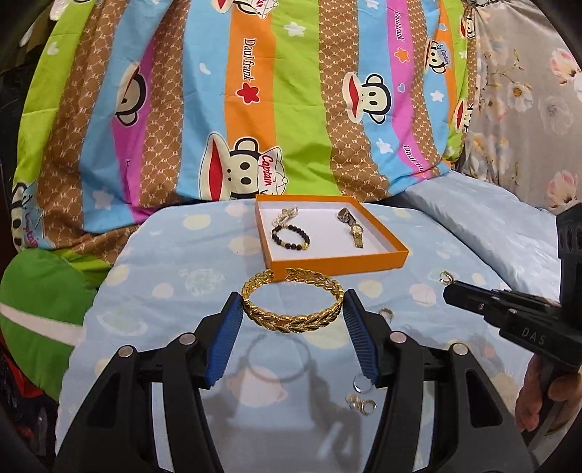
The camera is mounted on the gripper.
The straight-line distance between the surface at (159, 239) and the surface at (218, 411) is 27.9 cm.
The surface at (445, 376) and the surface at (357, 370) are 14.3 cm apart.
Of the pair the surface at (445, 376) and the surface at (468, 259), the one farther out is the surface at (468, 259).
